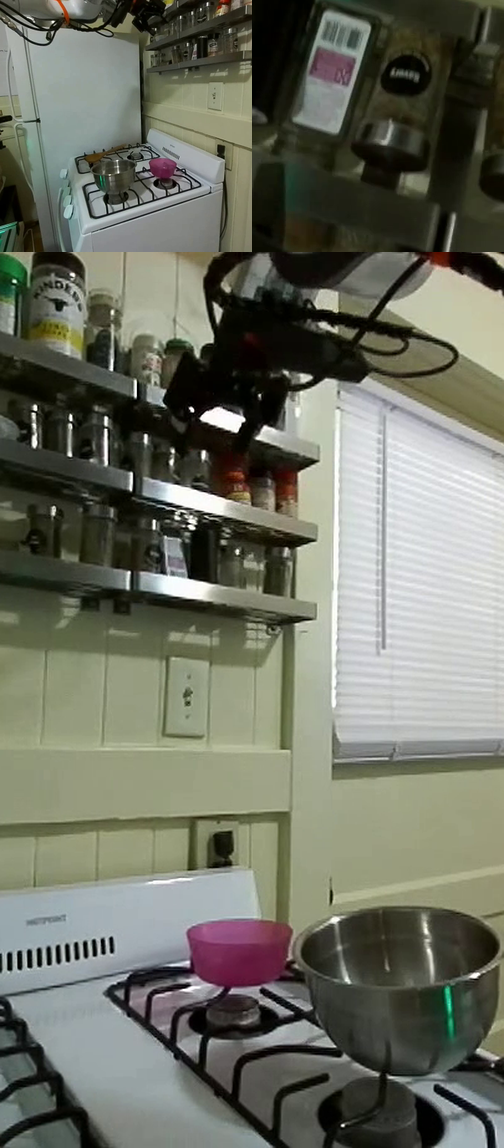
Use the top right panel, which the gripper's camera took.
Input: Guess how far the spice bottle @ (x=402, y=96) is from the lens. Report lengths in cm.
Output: 30.6 cm
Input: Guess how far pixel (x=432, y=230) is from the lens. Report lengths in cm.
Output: 27.2 cm
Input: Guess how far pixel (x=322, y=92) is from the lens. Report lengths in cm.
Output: 31.5 cm
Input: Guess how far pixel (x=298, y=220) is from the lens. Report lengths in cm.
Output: 29.9 cm
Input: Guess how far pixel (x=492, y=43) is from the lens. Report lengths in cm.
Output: 32.5 cm
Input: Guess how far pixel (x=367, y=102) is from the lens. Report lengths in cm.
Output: 32.0 cm
